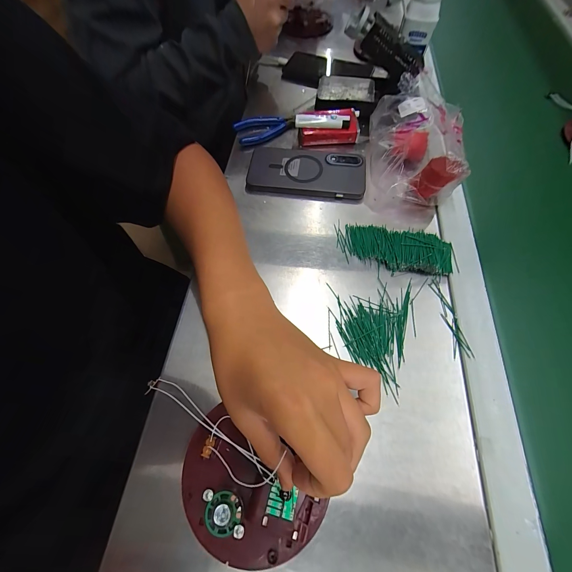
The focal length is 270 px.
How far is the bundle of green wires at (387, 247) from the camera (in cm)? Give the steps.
Opposite edges: (337, 243), (452, 257)
Physical span across the view ≈ 14.0 cm
Span in the image = √((452 - 337)² + (257 - 243)²) = 116 px
Depth = focal length · physical span / span in the image = 270 · 14.0 / 116 = 32.6 cm
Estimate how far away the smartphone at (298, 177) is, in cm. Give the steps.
Opposite edges: (248, 168), (365, 179)
Physical span across the view ≈ 16.8 cm
Span in the image = √((365 - 248)² + (179 - 168)²) = 118 px
Depth = focal length · physical span / span in the image = 270 · 16.8 / 118 = 38.4 cm
